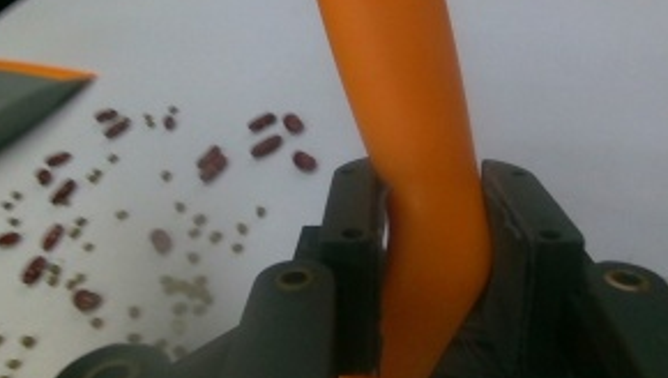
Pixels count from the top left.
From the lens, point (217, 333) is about 207 millimetres away.
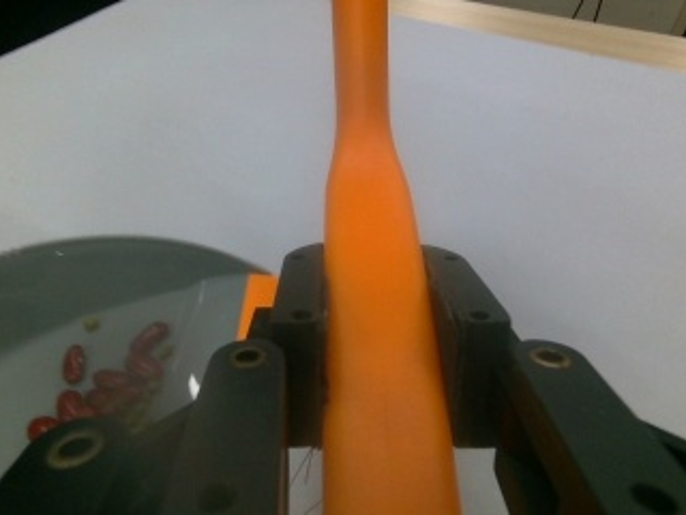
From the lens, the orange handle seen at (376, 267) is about 102 millimetres away.
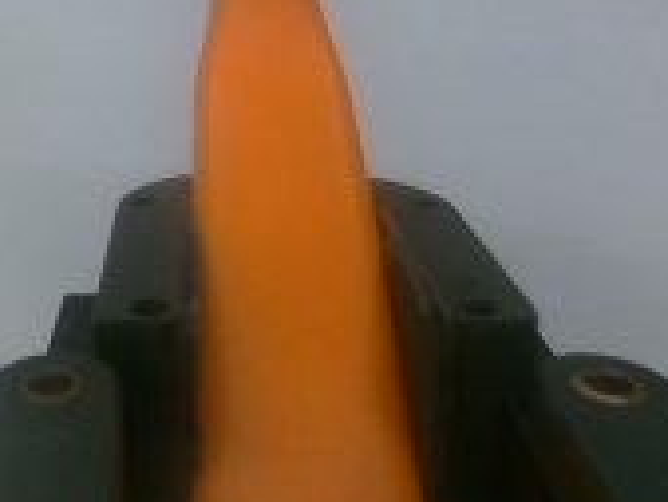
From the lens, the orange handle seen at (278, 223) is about 100 millimetres away.
